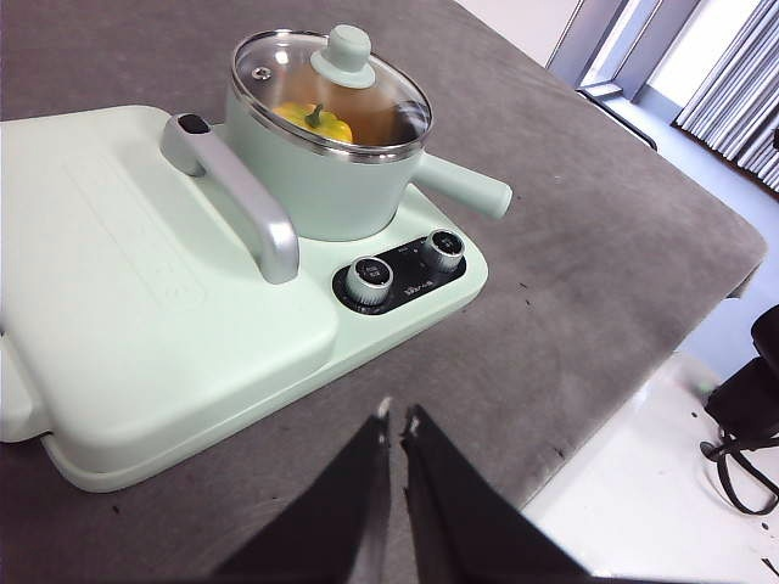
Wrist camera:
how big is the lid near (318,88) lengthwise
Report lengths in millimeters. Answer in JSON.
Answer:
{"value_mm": 147}
